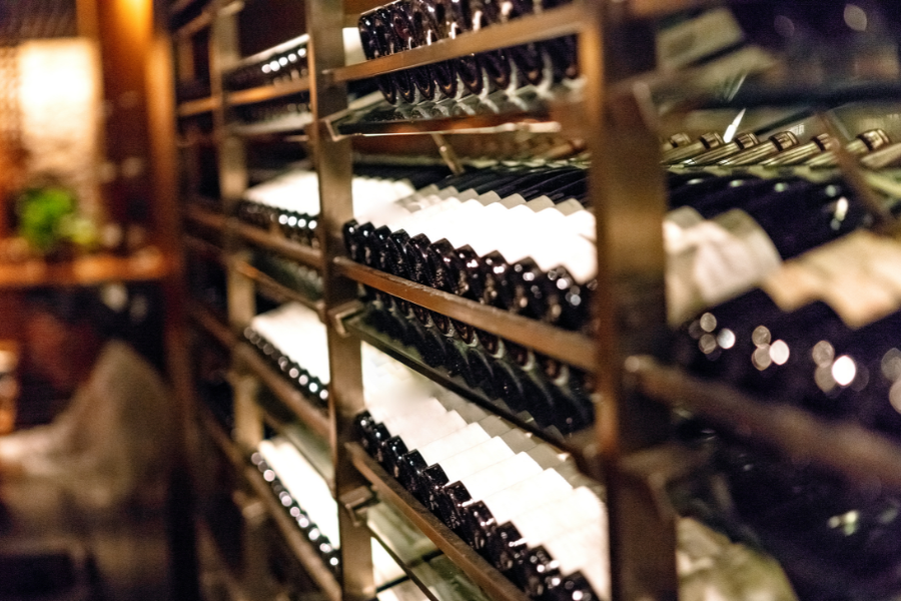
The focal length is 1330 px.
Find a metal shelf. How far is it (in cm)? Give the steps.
Position in the image: (481, 317)
Opposite edges: (334, 262), (593, 357)
Apparent size = √((593 − 334)² + (357 − 262)²) = 276 px
Real size ≈ 68.4 cm
Distance = focal length × real size / apparent size = 1330 × 68.4 / 276 = 329.6 cm
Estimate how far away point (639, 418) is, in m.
2.98
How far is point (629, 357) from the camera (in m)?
2.93
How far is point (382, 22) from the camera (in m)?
3.94
